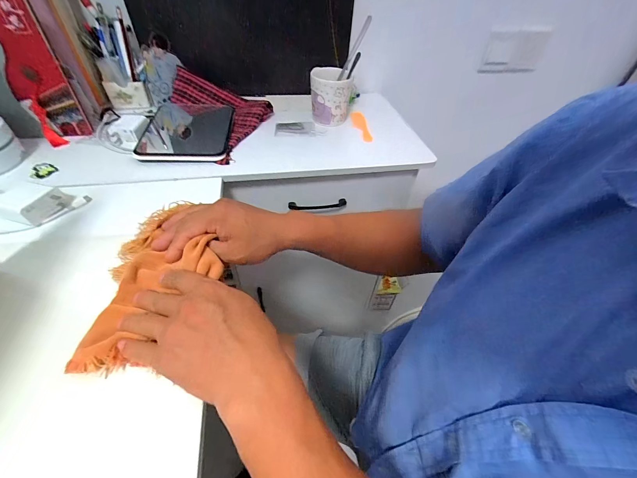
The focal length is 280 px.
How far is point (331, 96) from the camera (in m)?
0.554
